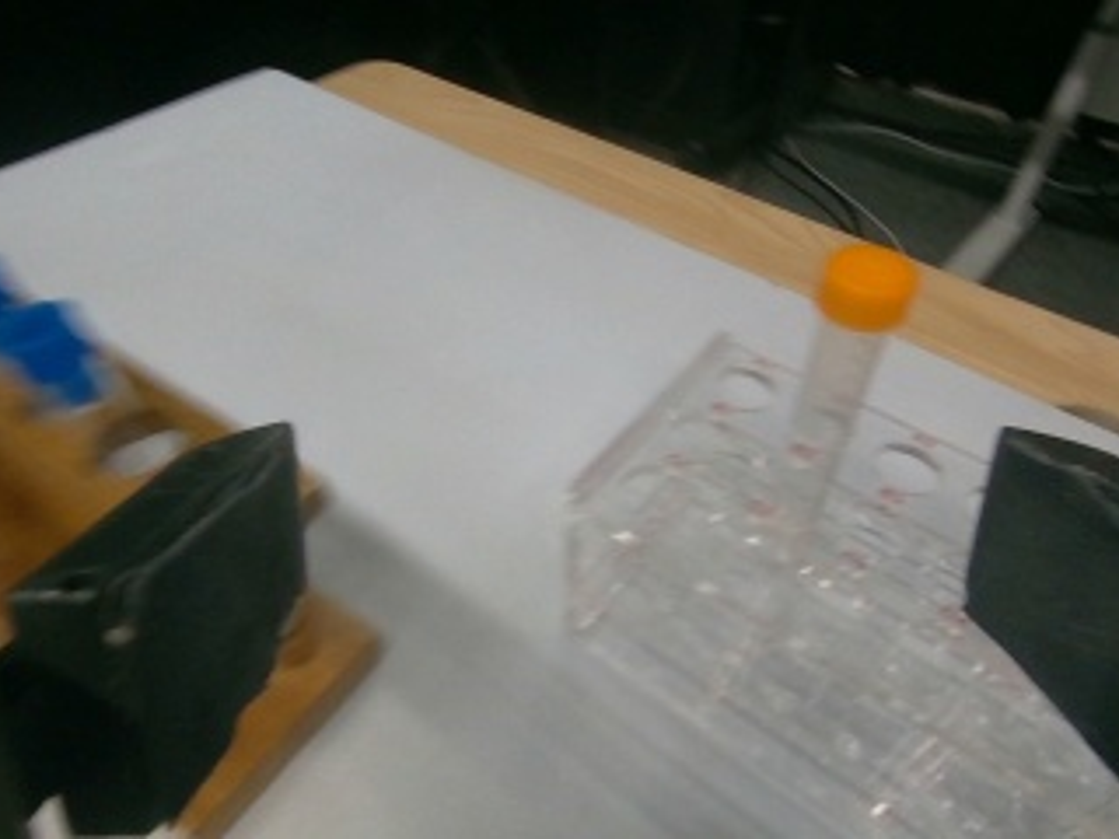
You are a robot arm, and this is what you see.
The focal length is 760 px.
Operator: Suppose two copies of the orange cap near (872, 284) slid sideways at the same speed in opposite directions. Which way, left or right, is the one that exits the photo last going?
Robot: Left.
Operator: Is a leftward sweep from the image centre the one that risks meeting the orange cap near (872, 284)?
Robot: No.
